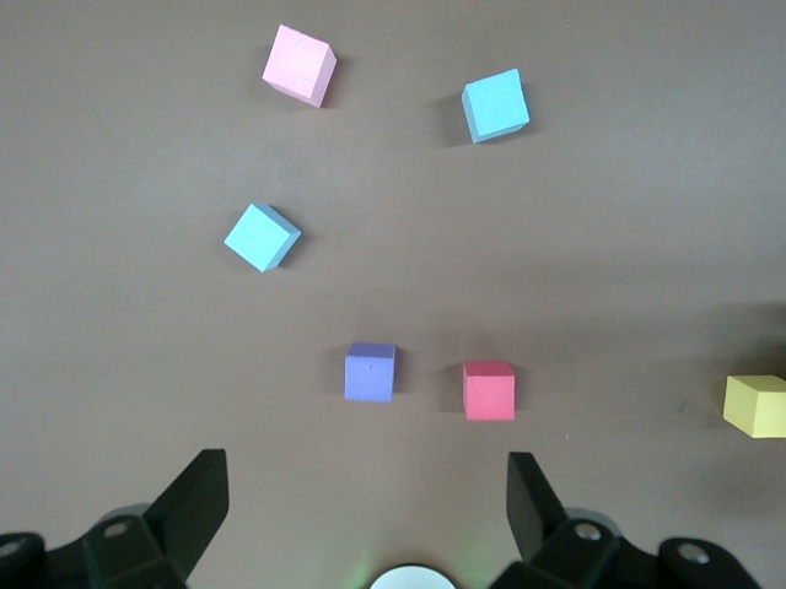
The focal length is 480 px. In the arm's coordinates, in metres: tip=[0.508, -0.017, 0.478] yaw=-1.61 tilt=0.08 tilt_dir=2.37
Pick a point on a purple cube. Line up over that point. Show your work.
Purple cube: at (370, 365)
Spot straight below the gripper: (407, 293)
Error right in the picture ≈ -0.047 m
Error up in the picture ≈ -0.084 m
Picture right, in the arm's axes = (cos(yaw), sin(yaw)) = (cos(-1.61), sin(-1.61)) = (-0.039, -0.999)
Picture up, in the arm's axes = (-sin(yaw), cos(yaw)) = (0.999, -0.039)
Move = error right * picture right + error up * picture up = -0.047 * (-0.039, -0.999) + (-0.084) * (0.999, -0.039) = (-0.082, 0.050) m
New position = tip + move = (0.508, -0.017) + (-0.082, 0.050) = (0.426, 0.033) m
Distance to move = sqrt((-0.082)^2 + 0.050^2) = 0.096 m
Lined up already (within 0.02 m)? 0.096 >= 0.02, so no
